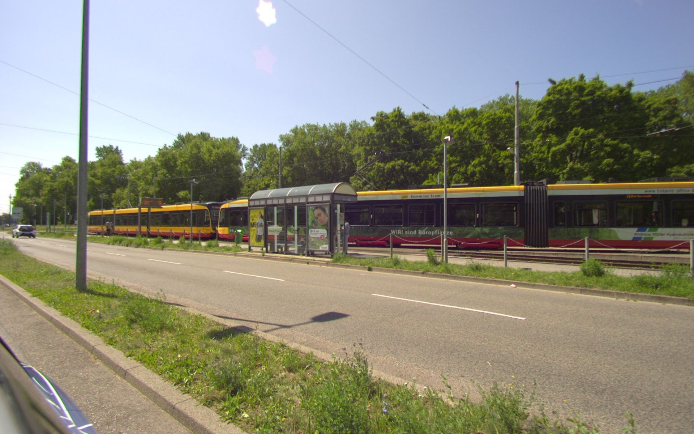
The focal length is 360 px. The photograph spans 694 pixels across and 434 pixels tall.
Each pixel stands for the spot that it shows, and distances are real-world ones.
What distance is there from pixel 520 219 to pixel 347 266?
1234 cm

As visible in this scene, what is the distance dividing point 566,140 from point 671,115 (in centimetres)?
906

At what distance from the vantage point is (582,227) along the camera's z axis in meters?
17.3

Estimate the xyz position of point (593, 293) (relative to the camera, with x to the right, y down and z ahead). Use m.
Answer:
(5.60, 1.67, 8.01)

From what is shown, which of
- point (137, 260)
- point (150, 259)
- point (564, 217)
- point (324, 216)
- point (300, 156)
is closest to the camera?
point (324, 216)

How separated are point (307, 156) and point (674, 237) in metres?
64.6

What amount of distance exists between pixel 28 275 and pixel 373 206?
15715 mm

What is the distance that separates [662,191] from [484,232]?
25.9 feet

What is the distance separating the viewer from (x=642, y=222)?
18778 mm

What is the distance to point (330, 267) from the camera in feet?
43.5

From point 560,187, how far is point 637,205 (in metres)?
5.08

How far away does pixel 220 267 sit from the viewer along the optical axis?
520 inches

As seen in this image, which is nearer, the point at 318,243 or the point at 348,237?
the point at 318,243

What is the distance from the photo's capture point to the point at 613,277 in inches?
331

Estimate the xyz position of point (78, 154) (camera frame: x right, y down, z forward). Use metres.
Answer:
(-5.25, -1.19, 7.19)

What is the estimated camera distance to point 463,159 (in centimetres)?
3830

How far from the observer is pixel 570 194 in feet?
57.4

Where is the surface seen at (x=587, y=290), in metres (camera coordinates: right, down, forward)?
(5.54, 1.64, 8.13)

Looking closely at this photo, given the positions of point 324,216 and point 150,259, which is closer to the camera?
point 324,216

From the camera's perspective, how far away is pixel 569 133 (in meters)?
34.3

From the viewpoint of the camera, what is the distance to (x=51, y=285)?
8.08m

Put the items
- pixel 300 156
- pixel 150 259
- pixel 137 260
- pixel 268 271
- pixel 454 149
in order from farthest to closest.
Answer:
1. pixel 300 156
2. pixel 454 149
3. pixel 150 259
4. pixel 137 260
5. pixel 268 271

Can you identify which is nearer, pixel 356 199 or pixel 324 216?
pixel 324 216
